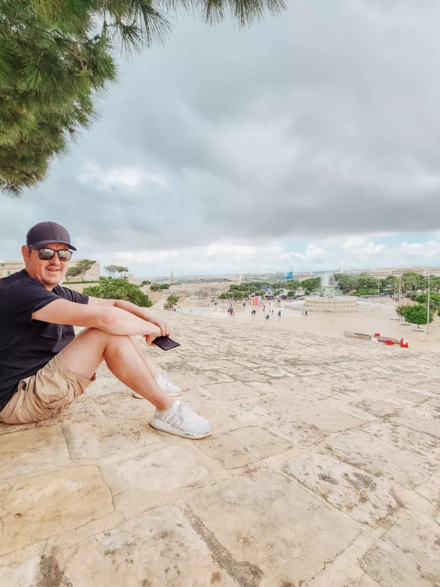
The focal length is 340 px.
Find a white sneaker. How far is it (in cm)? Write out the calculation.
Position in the image: (181, 422)
Endpoints: (153, 415), (212, 429)
Apparent size = √((212 − 153)² + (429 − 415)²) = 61 px
Real size ≈ 26.1 cm
Depth = focal length × real size / apparent size = 340 × 26.1 / 61 = 145.5 cm
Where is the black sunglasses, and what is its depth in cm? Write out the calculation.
Position in the image: (52, 251)
Endpoints: (38, 253), (71, 254)
Apparent size = √((71 − 38)² + (254 − 253)²) = 33 px
Real size ≈ 14.7 cm
Depth = focal length × real size / apparent size = 340 × 14.7 / 33 = 151.5 cm
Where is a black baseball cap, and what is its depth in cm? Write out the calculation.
Position in the image: (47, 235)
Endpoints: (26, 235), (69, 236)
Apparent size = √((69 − 26)² + (236 − 235)²) = 43 px
Real size ≈ 19.4 cm
Depth = focal length × real size / apparent size = 340 × 19.4 / 43 = 153.4 cm
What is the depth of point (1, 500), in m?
1.055
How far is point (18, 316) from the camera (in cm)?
133.1
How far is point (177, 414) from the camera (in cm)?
146.9
